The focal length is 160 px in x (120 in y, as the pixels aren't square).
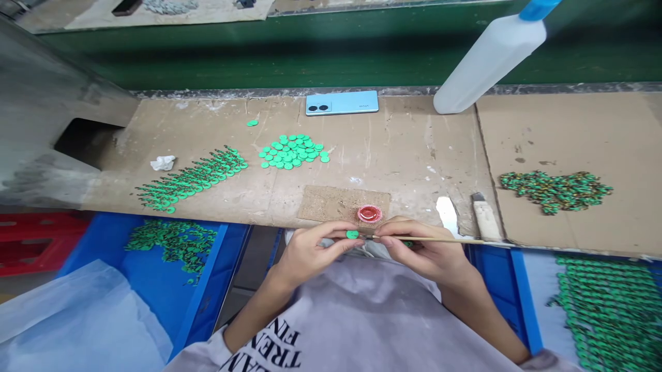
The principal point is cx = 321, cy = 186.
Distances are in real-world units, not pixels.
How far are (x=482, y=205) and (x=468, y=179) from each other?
63mm

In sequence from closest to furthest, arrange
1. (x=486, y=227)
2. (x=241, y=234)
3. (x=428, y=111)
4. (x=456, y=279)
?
(x=456, y=279) < (x=486, y=227) < (x=428, y=111) < (x=241, y=234)

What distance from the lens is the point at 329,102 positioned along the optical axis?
1.221ft

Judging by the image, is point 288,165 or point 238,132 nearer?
point 288,165

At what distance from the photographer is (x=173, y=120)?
0.413 meters

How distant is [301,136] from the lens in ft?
1.186

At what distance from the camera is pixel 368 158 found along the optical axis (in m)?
0.334

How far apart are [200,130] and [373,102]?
16.33 inches

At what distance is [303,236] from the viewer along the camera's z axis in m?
0.204

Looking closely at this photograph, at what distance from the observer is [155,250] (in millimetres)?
535

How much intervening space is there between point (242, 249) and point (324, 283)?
336mm

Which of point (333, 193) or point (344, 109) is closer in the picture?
point (333, 193)

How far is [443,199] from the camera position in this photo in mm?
298

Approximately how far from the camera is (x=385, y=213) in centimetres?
29.8

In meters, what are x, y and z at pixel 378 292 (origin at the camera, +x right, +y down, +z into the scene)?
(0.105, 0.259, 0.302)

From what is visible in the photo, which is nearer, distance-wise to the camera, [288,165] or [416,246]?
[416,246]

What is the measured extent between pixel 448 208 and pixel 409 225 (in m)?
0.180

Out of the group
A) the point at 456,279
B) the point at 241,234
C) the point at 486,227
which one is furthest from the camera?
the point at 241,234

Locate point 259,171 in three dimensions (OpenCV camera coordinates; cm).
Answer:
(-13.4, -4.0, 34.8)

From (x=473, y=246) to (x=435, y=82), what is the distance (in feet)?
1.890

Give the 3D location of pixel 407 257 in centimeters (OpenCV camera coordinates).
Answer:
(9.0, 9.9, 17.2)

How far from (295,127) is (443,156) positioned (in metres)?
0.317

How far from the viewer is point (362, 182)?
1.046 ft
